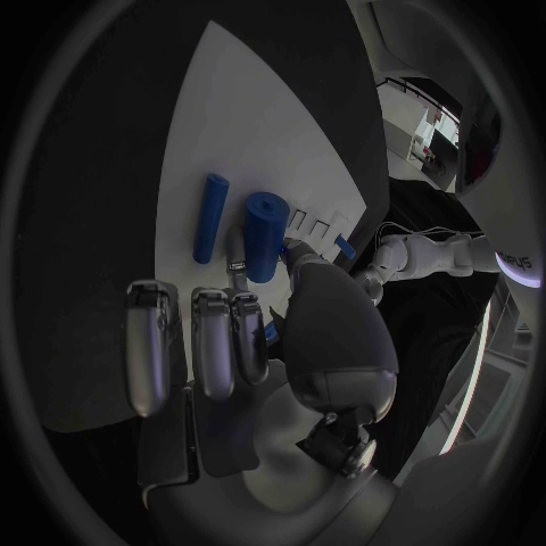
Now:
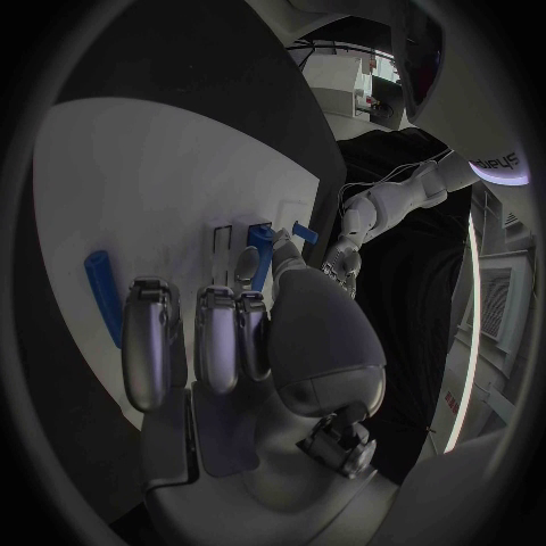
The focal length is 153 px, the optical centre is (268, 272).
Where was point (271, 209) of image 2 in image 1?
[328, 215]
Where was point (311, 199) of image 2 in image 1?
[355, 220]
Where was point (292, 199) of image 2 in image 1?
[343, 213]
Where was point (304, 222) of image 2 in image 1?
[345, 237]
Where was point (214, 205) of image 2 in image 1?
[296, 188]
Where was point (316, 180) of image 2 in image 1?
[364, 206]
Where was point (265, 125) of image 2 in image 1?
[345, 146]
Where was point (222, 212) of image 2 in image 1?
[299, 197]
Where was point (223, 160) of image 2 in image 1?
[313, 159]
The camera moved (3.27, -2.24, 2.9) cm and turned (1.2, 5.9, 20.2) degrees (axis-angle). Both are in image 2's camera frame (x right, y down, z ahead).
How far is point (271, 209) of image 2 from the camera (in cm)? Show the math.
Same point in image 1: (328, 215)
Lens distortion: too large to triangulate
Estimated depth ≈ 18.4 cm
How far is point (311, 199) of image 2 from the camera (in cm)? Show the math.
Same point in image 1: (355, 220)
Lens distortion: too large to triangulate
Estimated depth ≈ 29.0 cm
